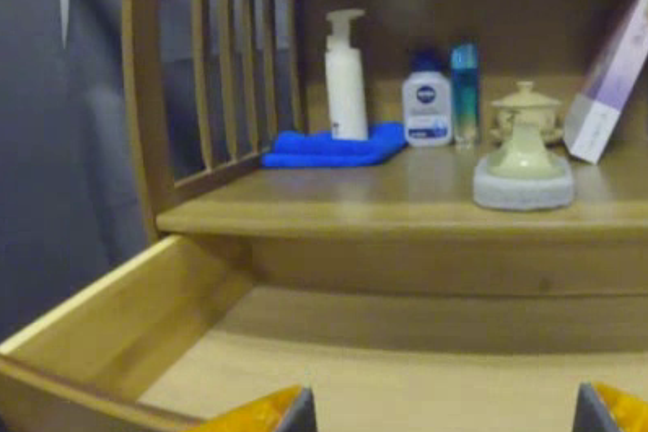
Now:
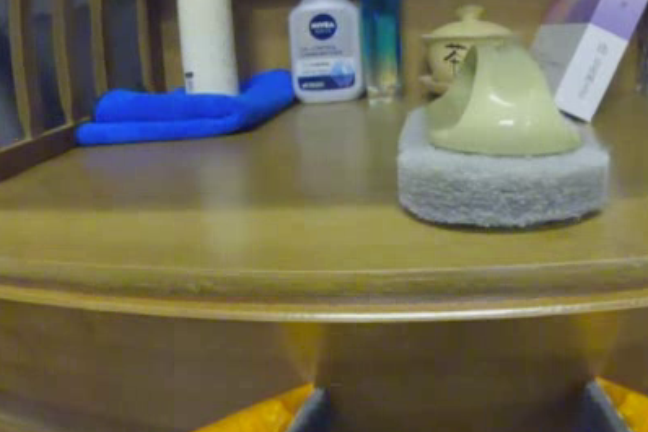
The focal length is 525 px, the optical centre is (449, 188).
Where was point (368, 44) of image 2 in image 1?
[456, 107]
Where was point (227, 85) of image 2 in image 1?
[360, 133]
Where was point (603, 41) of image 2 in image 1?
[602, 111]
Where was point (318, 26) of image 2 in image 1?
[422, 94]
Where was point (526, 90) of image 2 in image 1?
[533, 150]
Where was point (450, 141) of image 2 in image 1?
[497, 171]
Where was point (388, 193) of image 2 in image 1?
[466, 198]
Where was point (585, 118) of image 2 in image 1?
[590, 160]
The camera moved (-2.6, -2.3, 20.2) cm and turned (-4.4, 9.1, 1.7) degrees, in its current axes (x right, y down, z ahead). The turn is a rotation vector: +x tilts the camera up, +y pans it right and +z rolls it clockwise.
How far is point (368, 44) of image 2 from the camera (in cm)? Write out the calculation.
Same point in image 1: (456, 107)
Lens distortion: too large to triangulate
Depth ~ 41.9 cm
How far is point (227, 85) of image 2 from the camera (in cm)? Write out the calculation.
Same point in image 1: (360, 133)
Lens distortion: too large to triangulate
Depth ~ 38.4 cm
